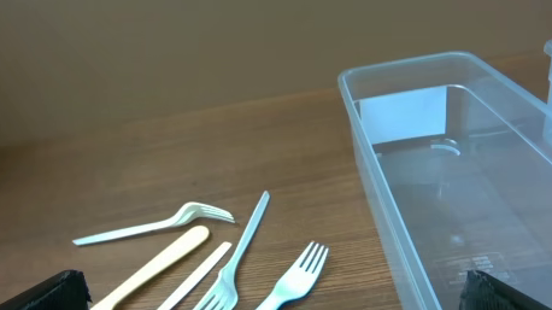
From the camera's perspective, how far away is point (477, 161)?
38.9 cm

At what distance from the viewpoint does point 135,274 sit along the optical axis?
1.131 ft

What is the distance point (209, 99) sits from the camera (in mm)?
619

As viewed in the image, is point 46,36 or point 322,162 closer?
point 322,162

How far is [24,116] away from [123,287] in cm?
44.3

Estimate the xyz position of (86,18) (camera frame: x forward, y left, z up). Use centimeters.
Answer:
(54.9, 26.8, 19.3)

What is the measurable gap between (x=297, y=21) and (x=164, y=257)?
1.224ft

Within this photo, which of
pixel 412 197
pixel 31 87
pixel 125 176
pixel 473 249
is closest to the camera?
pixel 473 249

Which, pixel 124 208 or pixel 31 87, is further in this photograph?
pixel 31 87

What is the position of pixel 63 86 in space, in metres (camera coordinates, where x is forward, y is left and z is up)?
(0.602, 0.329, 0.107)

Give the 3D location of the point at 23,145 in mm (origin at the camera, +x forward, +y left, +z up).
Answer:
(644, 418, 16)

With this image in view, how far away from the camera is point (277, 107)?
1.913 feet

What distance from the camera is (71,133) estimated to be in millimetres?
646

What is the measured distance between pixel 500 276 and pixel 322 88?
0.395 metres

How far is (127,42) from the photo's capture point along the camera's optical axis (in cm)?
56.9

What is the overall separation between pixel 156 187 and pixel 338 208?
218 mm

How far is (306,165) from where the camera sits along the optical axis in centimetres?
44.2

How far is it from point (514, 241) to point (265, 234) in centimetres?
20.3

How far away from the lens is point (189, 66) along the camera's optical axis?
0.590m

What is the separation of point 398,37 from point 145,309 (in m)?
0.486

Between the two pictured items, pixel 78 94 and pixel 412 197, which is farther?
pixel 78 94

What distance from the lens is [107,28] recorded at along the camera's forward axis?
1.826 ft

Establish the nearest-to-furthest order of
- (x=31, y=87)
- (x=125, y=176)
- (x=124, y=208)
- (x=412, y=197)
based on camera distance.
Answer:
(x=412, y=197) < (x=124, y=208) < (x=125, y=176) < (x=31, y=87)
